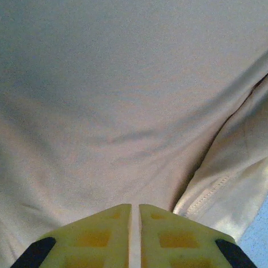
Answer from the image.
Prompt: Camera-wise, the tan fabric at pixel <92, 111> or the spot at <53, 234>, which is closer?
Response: The spot at <53, 234>.

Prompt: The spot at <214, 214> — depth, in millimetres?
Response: ~222 mm.

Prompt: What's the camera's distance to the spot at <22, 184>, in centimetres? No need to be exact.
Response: ~12 cm.

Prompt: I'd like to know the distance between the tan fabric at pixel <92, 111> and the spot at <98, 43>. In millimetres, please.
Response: ~35 mm.

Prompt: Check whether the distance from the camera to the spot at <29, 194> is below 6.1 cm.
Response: No.

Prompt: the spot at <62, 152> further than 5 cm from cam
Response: Yes.

